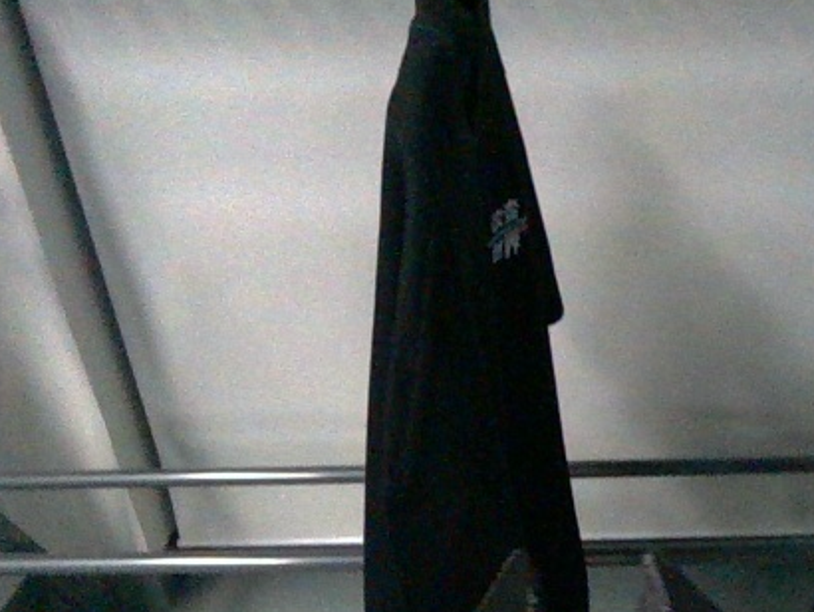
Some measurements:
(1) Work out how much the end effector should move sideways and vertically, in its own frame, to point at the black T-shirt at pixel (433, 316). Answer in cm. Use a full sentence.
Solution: Aligning the claw with the black T-shirt at pixel (433, 316) in the gripper's frame takes 3.6 centimetres left and 6.2 centimetres down.
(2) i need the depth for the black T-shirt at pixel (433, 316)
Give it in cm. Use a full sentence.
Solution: Judging by eye, the black T-shirt at pixel (433, 316) is 31.3 centimetres from the camera.
